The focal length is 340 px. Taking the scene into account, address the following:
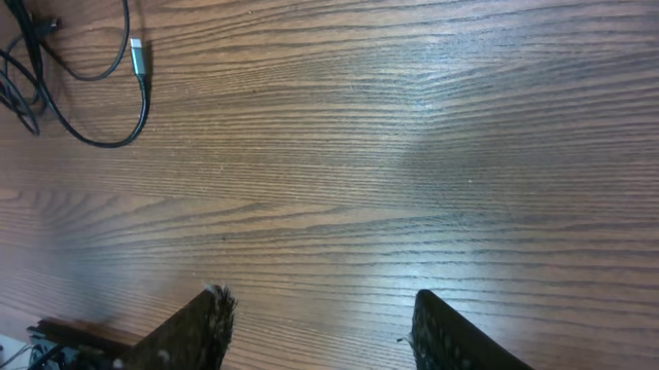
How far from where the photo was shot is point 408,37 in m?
0.205

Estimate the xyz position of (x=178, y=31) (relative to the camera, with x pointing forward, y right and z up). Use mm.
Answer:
(266, -119, 122)

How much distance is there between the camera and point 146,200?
13.24 inches

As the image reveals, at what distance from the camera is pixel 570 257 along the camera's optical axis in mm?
205

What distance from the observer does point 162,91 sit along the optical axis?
29.0 cm

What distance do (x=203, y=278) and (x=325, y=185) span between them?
6.91 inches

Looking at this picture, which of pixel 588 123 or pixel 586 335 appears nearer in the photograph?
pixel 588 123

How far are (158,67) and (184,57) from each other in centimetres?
3.1

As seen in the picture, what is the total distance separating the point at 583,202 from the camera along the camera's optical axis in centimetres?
19.4

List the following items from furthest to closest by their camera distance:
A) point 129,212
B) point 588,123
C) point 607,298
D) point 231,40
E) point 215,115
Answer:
point 129,212
point 215,115
point 231,40
point 607,298
point 588,123

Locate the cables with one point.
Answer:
(104,144)

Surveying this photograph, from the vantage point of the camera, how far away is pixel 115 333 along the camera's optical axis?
432 mm

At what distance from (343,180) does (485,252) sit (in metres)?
0.109

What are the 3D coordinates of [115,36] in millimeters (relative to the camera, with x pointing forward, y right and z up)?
(292, -186, 130)

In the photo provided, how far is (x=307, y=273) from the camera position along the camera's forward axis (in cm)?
28.5

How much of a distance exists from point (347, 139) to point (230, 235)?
0.482 feet

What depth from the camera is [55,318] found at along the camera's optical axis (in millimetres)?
482

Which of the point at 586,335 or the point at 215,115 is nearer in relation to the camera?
the point at 586,335
